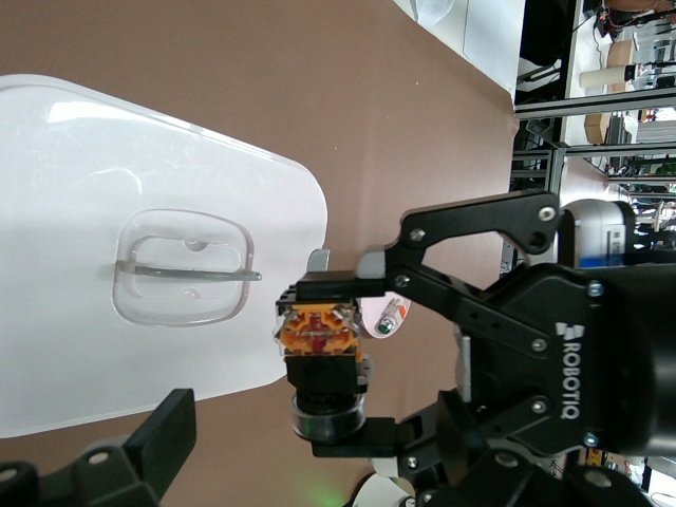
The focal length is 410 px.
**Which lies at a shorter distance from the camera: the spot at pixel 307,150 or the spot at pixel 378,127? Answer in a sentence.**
In the comparison between the spot at pixel 307,150 and the spot at pixel 378,127, the closer to the camera is the spot at pixel 307,150.

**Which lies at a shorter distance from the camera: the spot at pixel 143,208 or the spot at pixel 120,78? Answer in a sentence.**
In the comparison between the spot at pixel 143,208 and the spot at pixel 120,78, the closer to the camera is the spot at pixel 143,208.

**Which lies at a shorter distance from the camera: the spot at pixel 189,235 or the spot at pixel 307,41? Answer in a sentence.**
In the comparison between the spot at pixel 189,235 and the spot at pixel 307,41, the closer to the camera is the spot at pixel 189,235.

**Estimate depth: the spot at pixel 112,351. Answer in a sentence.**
The distance from the camera to the spot at pixel 112,351 is 0.304 m.

